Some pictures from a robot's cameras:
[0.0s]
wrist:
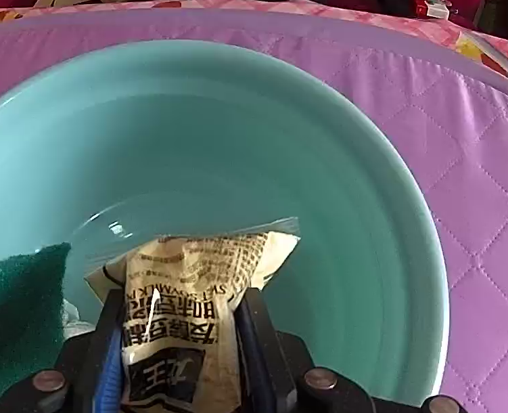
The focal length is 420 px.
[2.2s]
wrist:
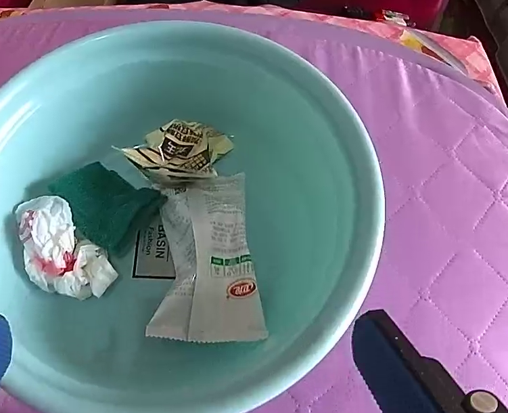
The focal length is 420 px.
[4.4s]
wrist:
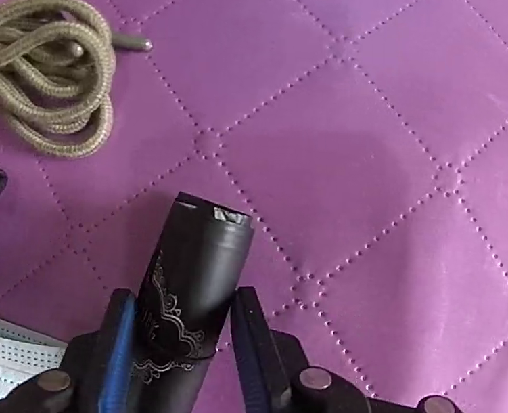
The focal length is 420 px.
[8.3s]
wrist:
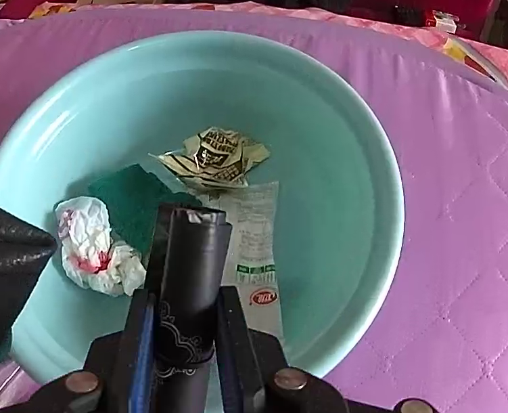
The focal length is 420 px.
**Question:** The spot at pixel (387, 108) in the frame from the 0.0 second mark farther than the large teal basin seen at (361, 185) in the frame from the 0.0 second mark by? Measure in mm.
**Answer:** 114 millimeters

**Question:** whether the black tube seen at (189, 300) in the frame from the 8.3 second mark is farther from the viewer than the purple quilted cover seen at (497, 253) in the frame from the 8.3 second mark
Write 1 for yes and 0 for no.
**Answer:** 0

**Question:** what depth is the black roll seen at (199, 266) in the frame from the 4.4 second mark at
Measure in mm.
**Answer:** 109 millimeters

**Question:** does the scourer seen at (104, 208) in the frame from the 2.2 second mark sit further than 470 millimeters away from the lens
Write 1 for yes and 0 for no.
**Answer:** 0

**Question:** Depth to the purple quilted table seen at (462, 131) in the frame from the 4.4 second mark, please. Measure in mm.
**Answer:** 133 millimeters

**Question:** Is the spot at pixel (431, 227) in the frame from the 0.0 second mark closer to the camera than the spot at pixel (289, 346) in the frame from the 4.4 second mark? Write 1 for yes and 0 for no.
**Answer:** 0

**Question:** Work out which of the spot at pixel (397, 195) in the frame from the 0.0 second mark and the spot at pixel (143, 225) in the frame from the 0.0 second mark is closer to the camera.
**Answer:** the spot at pixel (397, 195) in the frame from the 0.0 second mark

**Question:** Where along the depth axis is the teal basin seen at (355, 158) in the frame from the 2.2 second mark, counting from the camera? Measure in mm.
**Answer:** 238 millimeters

